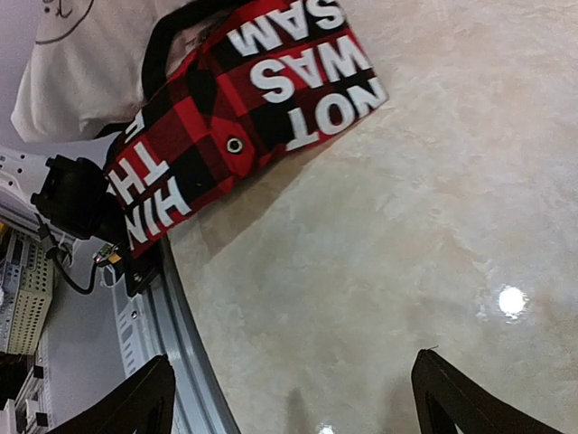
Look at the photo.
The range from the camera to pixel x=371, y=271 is 8.0in.
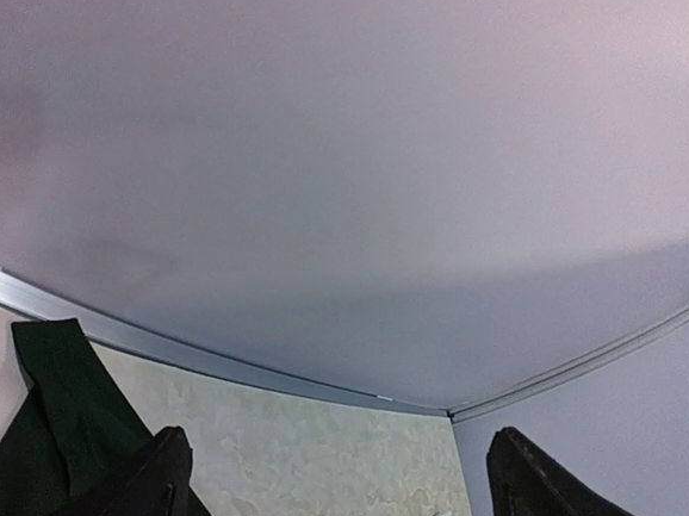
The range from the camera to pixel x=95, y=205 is 6.9in.
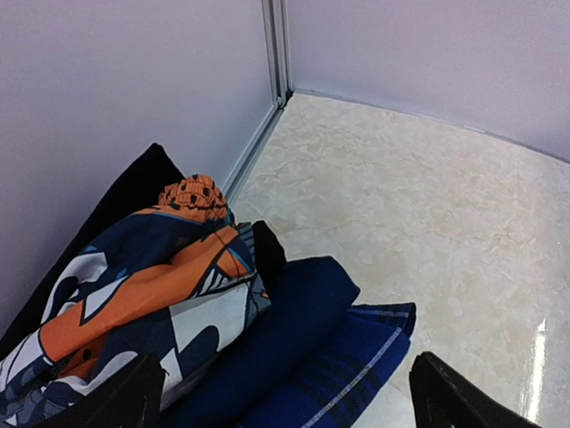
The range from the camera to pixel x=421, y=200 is 16.4in.
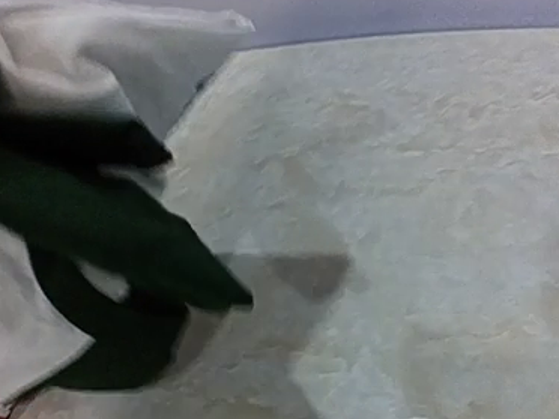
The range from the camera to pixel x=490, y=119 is 16.6in.
